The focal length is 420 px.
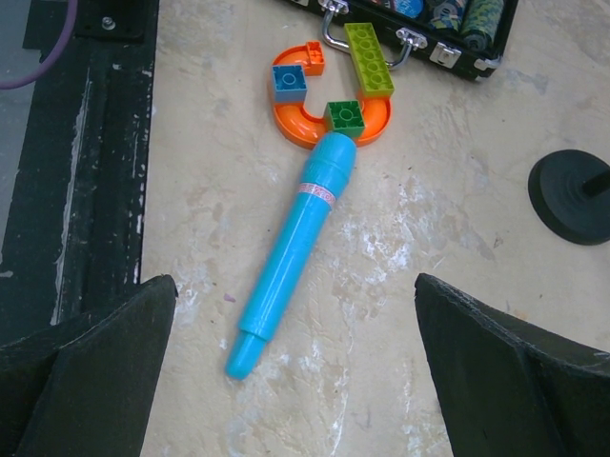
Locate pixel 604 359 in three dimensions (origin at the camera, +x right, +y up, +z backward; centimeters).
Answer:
(5.6, -2.5, -7.8)

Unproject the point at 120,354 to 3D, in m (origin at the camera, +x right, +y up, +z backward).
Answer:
(-0.046, -0.031, -0.101)

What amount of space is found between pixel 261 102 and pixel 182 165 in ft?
0.36

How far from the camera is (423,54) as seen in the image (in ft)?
1.58

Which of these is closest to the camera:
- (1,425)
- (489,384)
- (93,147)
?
(1,425)

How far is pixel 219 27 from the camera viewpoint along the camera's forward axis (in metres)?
0.47

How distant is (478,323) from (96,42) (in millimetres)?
472

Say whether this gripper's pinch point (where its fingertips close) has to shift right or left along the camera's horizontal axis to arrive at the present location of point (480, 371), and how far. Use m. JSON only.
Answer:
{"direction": "right", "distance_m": 0.046}

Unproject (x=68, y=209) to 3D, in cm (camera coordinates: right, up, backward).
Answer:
(-21.0, 1.6, -36.1)

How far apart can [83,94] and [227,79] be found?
0.473ft

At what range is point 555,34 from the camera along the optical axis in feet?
1.79

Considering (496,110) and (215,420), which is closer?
(215,420)

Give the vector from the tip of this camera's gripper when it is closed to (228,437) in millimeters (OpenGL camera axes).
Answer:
(-56, -138, -176)

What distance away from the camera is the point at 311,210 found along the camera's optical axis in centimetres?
36.4

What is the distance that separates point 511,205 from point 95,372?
44.4 cm

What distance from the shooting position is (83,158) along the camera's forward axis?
0.38 meters

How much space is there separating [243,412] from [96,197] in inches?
9.03

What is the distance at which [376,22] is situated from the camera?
1.534ft

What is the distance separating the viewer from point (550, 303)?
1.336 ft

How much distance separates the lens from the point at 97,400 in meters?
0.09

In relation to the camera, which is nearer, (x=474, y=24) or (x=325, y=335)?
(x=325, y=335)

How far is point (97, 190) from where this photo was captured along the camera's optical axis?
37.4 cm

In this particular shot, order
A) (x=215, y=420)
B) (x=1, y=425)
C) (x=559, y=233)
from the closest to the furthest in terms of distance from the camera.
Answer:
(x=1, y=425)
(x=215, y=420)
(x=559, y=233)

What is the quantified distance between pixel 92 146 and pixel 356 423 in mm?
346

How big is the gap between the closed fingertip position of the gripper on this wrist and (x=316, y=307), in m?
0.23

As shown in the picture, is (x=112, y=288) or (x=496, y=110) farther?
(x=496, y=110)

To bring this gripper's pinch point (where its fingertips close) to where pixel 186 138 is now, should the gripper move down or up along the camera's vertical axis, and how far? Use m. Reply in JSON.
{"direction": "up", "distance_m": 0.118}
